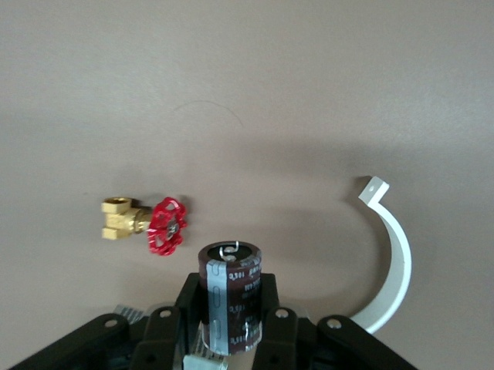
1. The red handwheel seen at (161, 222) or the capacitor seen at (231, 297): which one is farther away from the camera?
the red handwheel
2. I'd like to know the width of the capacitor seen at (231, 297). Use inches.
about 0.9 in
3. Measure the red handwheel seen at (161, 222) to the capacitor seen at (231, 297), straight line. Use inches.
about 5.4 in
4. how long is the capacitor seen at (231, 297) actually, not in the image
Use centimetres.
about 5.1 cm
